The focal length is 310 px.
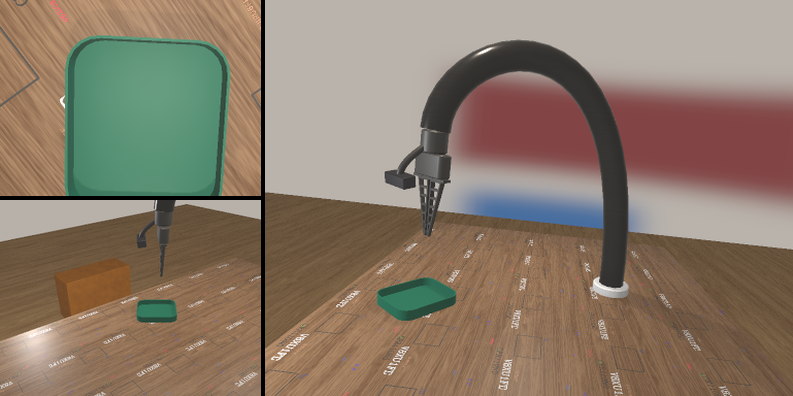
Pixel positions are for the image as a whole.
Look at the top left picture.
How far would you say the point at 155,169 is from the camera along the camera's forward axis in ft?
0.835

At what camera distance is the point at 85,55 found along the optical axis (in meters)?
0.251

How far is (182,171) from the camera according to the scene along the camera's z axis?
0.830 feet

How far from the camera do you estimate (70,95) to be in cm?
24.3

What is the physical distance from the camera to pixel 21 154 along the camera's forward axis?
0.265 meters

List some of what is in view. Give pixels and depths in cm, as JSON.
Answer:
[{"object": "tray", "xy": [145, 127], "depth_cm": 25.2}]

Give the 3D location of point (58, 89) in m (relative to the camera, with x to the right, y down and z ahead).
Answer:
(-0.056, -0.007, 0.258)

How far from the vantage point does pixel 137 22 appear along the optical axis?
0.816 ft

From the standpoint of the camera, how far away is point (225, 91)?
0.231 meters

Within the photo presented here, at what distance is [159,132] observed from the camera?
25.2 cm
